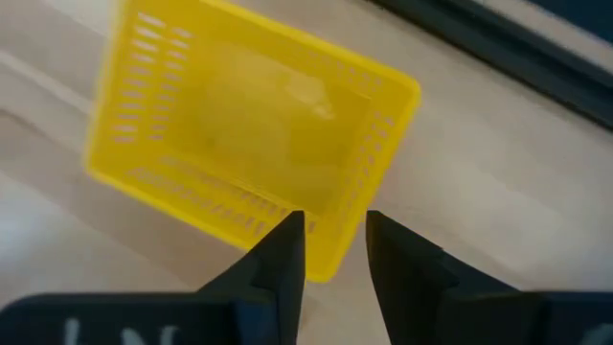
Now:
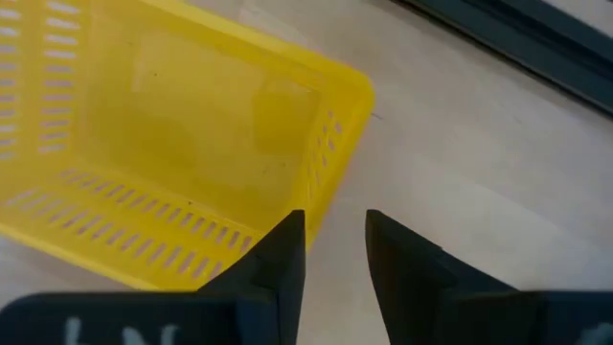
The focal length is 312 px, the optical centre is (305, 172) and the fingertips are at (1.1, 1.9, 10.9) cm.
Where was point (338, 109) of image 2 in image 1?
[386, 110]
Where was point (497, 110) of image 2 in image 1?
[511, 118]
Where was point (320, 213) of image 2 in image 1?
[366, 202]
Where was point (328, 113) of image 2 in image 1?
[376, 114]
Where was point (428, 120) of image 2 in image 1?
[456, 125]
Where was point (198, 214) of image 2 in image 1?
[261, 198]
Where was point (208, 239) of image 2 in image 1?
[273, 214]
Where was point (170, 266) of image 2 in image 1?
[248, 228]
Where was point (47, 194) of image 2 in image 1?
[150, 170]
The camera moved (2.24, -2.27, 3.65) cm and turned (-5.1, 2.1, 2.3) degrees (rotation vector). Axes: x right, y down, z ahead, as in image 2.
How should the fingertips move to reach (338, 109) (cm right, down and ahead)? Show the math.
Same point in image 1: (386, 110)
Lens distortion: small
Corrected for the turn = (386, 110) rotated by (5.1, -2.1, -2.3) degrees = (372, 78)
Shift in x = 372 - 338 = 34 px
Pixels from centre = 372 - 305 = 67 px
Depth = (focal length * move right - pixels from centre * move ahead) / shift = (312 * 2.24 - 67 * 3.65) / 34 = (698.88 - 244.55) / 34 = 454.33 / 34 = 13.4 cm
Right of the camera = (x - centre x) * depth / focal length = (338 - 305) * 13.4 / 312 = 1.4 cm
Down from the camera = (y - centre y) * depth / focal length = (109 - 172) * 13.4 / 312 = -2.7 cm
Offset = (right, down, depth) - fingertips = (1.4, -2.7, 13.4) - (1.1, 1.9, 10.9) = (0.3, -4.6, 2.5) cm
Is that point where the fingertips would close? no
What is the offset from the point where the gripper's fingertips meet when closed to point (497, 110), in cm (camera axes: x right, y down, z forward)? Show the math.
Same point in image 1: (511, 118)
Lens distortion: small
Corrected for the turn = (511, 118) rotated by (5.1, -2.1, -2.3) degrees = (496, 82)
Shift in y = 82 - 110 = -28 px
Pixels from centre = 82 - 172 = -90 px
Depth = (focal length * move down - pixels from centre * move ahead) / shift = (312 * (-2.27) - (-90) * 3.65) / (-28) = (-708.24 - (-328.5)) / (-28) = -379.74 / (-28) = 13.6 cm
Right of the camera = (x - centre x) * depth / focal length = (497 - 305) * 13.6 / 312 = 8.4 cm
Down from the camera = (y - centre y) * depth / focal length = (110 - 172) * 13.6 / 312 = -2.7 cm
Offset = (right, down, depth) - fingertips = (8.4, -2.7, 13.6) - (1.1, 1.9, 10.9) = (7.3, -4.6, 2.7) cm
Is that point where the fingertips would close? no
